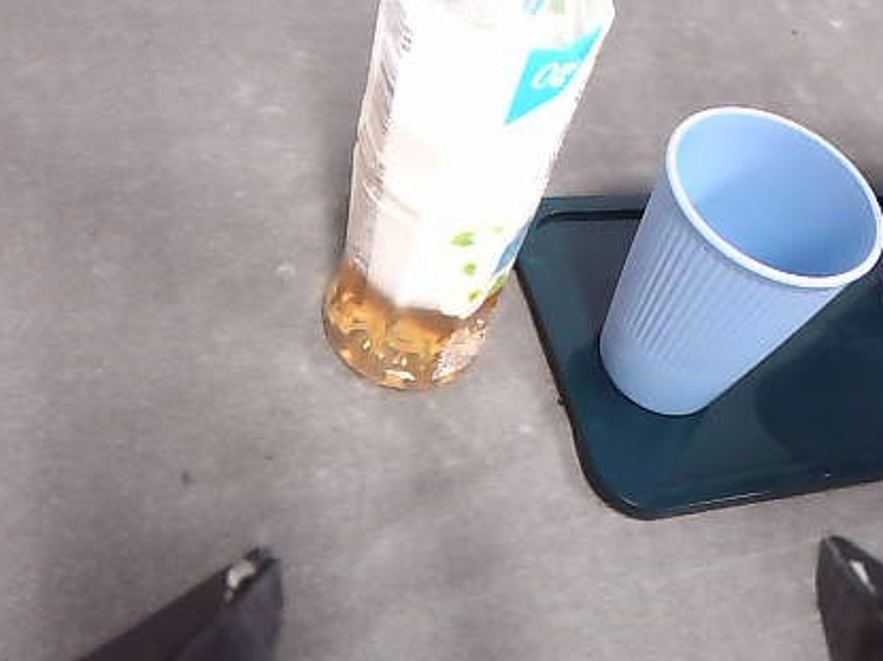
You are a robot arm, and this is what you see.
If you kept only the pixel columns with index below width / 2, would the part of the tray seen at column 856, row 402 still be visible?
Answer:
No
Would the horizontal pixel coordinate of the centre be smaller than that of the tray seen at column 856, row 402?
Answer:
Yes
